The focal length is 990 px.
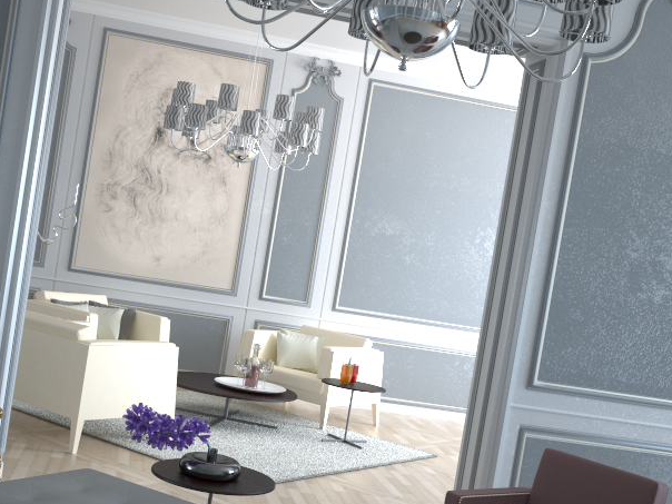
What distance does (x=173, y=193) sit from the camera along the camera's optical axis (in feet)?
24.6

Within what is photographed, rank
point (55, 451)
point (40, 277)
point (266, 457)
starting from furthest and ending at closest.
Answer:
point (40, 277) > point (266, 457) > point (55, 451)

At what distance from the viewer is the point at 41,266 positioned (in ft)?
24.0

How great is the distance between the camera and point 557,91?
13.8 feet

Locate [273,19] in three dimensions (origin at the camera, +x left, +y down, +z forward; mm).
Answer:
(145, -533, 2282)

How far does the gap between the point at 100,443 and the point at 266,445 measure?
3.41 ft

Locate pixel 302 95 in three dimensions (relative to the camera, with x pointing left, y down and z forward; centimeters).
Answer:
(26, -121, 768)

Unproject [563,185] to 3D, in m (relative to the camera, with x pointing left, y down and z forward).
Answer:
(-0.96, -0.28, 4.23)

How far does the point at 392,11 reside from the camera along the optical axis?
2244mm

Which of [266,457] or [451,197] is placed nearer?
[266,457]

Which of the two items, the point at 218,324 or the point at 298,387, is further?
the point at 218,324

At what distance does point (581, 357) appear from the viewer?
4.27m

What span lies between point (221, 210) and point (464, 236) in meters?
1.95

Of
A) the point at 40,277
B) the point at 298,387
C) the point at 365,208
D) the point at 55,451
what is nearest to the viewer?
the point at 55,451

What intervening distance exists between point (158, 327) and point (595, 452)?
3.50 m

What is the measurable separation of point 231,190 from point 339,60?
1.32 meters

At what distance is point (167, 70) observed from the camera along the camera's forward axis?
7.48m

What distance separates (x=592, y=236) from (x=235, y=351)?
12.9 ft

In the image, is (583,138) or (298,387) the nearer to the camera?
(583,138)

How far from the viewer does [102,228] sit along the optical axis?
7.41 metres

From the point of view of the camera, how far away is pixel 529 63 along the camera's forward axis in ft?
14.7

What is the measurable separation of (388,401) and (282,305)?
45.7 inches

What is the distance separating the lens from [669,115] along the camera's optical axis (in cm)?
432
